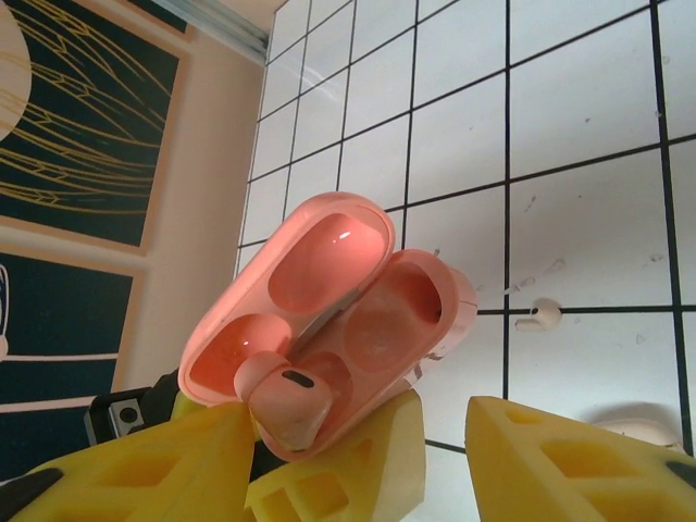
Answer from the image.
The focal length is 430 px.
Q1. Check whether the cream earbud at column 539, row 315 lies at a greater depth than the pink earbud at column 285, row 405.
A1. yes

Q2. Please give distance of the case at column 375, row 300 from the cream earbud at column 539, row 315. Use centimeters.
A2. 21.6 cm

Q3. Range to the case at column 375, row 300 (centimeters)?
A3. 10.4 cm

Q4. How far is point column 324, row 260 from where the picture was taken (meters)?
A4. 0.099 m

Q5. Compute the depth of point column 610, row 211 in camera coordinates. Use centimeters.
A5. 27.1 cm

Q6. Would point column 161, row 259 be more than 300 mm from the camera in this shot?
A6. yes

